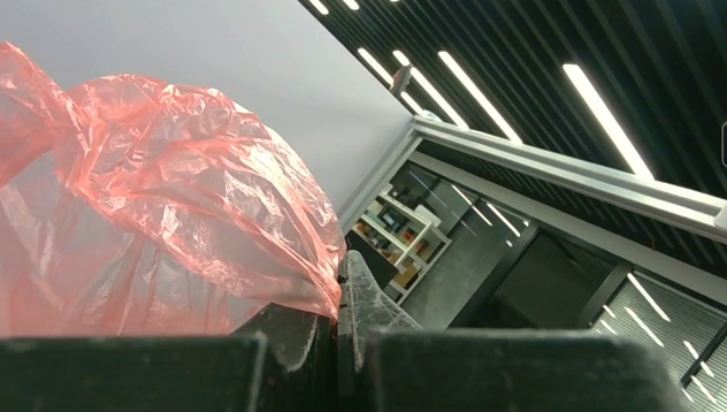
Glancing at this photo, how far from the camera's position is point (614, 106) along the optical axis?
9.006 ft

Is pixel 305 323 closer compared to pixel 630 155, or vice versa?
pixel 305 323

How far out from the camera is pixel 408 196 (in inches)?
228.76

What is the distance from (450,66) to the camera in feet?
12.234

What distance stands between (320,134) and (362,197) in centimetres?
14.5

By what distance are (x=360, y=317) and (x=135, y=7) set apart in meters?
0.778

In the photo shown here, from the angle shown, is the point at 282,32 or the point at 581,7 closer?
the point at 282,32

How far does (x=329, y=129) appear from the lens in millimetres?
894

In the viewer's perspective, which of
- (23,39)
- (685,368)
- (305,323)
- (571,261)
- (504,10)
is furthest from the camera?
(571,261)

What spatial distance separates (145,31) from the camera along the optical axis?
2.389 feet

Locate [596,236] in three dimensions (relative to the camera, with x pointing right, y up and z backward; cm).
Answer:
(202.3, -26.4, -440.7)

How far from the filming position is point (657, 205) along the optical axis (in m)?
0.513

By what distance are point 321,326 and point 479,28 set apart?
321.3 centimetres

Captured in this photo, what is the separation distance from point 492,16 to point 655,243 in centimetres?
236.2

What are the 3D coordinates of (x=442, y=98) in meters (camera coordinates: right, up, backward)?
(0.697, 0.959, -4.438)

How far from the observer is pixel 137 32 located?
2.378ft

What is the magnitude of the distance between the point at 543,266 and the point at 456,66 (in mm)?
2339

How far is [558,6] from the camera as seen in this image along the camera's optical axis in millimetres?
2394

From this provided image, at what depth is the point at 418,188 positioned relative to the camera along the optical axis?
5.802 m

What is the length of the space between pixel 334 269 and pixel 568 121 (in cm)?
346.4

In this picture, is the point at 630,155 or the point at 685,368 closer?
the point at 630,155

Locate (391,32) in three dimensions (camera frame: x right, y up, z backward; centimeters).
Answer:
(22.8, 142.3, -405.8)

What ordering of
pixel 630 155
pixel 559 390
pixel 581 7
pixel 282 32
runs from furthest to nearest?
pixel 630 155, pixel 581 7, pixel 282 32, pixel 559 390
